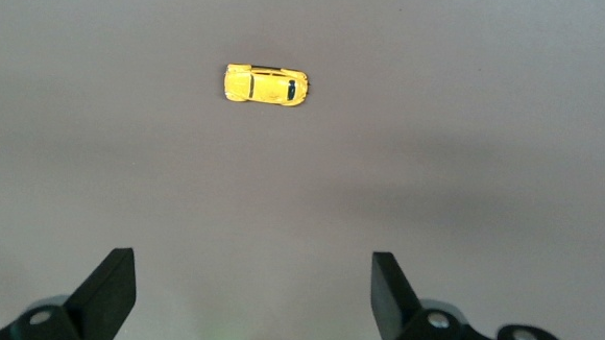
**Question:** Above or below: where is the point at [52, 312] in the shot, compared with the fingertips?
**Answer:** Below

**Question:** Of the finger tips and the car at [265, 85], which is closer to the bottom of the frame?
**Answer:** The finger tips

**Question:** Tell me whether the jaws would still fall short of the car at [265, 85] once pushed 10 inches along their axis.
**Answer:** Yes

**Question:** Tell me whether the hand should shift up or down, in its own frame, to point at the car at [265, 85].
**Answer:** Up

